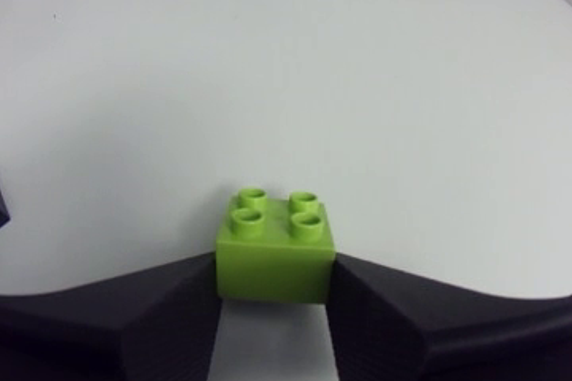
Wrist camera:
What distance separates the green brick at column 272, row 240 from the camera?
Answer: About 0.103 metres.
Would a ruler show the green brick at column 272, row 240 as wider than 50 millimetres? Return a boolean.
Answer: false
